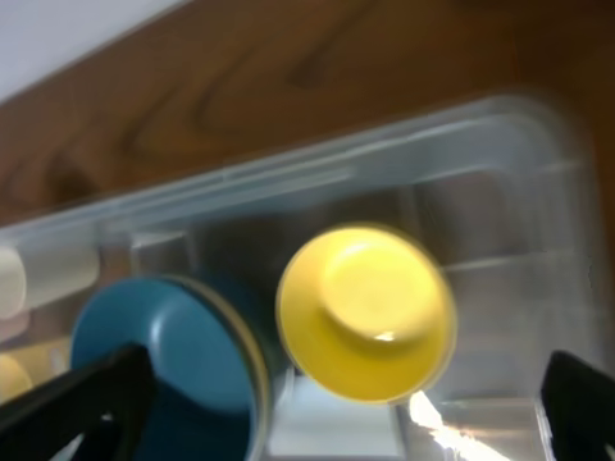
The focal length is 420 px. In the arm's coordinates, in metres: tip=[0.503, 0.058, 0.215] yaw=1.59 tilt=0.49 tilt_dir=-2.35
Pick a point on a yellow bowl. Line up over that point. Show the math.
Yellow bowl: at (367, 318)
Spot straight below the gripper: (450, 253)
Offset right in the picture ≈ -0.058 m
Offset up in the picture ≈ -0.050 m
Picture right, in the arm's axes = (cos(yaw), sin(yaw)) = (cos(1.59), sin(1.59)) = (-0.019, 1.000)
Picture up, in the arm's axes = (-sin(yaw), cos(yaw)) = (-1.000, -0.019)
Move = offset right * picture right + offset up * picture up = -0.058 * (-0.019, 1.000) + (-0.050) * (-1.000, -0.019) = (0.051, -0.057) m
Goal = tip + move = (0.503, 0.058) + (0.051, -0.057) = (0.554, 0.001) m
Distance to move = sqrt(0.051^2 + (-0.057)^2) = 0.076 m
Lined up to begin with (within 0.02 m)? 0.076 >= 0.02, so no
